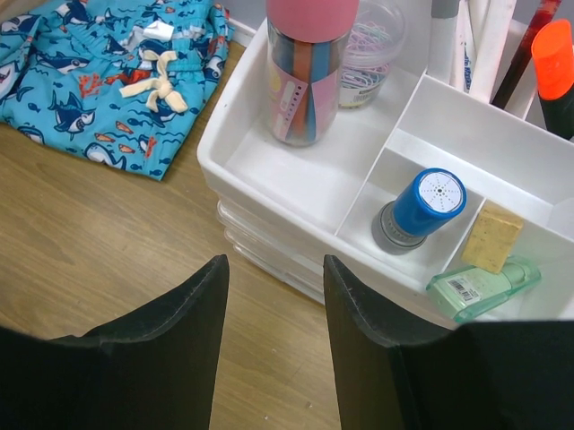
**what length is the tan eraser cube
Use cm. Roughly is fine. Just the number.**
4

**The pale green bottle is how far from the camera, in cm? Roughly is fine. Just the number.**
18

